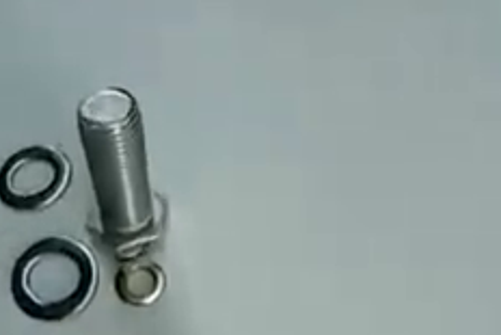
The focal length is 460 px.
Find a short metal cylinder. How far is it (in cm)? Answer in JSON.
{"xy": [106, 117], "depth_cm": 12.6}
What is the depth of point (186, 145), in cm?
20.9
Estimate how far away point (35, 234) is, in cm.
18.5
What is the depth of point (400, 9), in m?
0.284
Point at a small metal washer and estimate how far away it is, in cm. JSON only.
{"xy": [145, 266], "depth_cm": 17.7}
